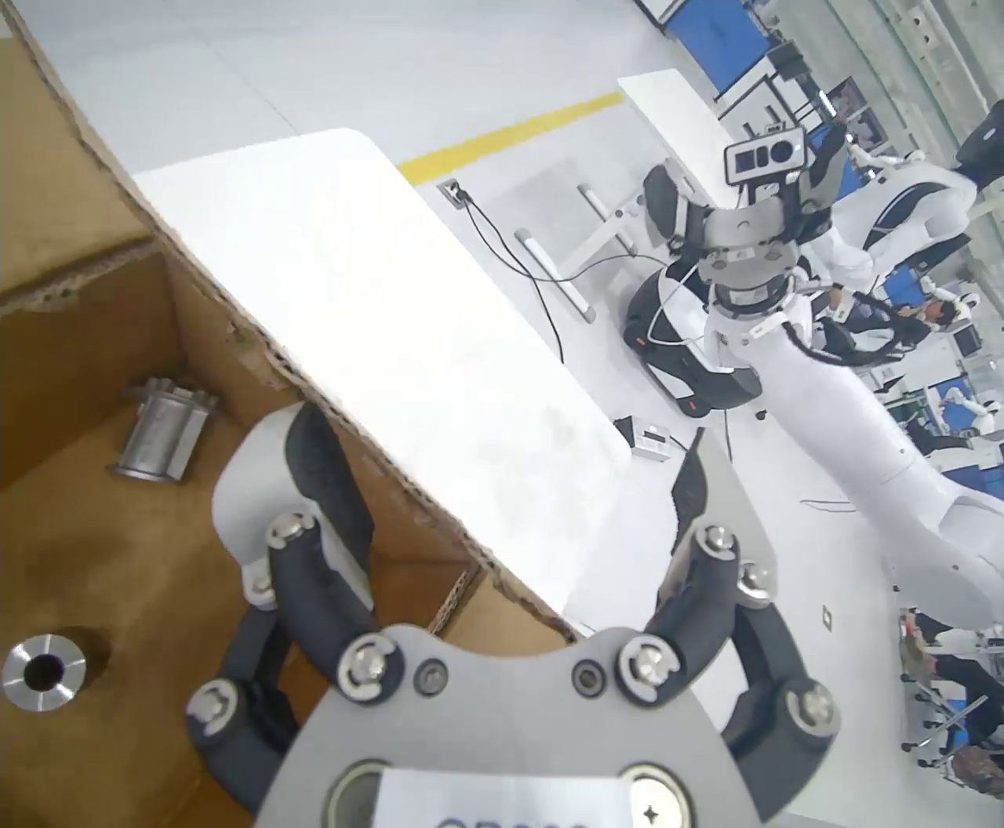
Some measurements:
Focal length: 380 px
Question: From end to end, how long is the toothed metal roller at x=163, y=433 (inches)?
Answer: Approximately 2.4 in.

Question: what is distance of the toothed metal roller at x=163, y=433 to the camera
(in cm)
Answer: Approximately 22.8 cm.

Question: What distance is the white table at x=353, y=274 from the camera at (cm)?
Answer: Approximately 39.5 cm.

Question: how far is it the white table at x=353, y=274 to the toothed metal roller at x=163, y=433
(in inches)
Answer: Approximately 9.4 in.

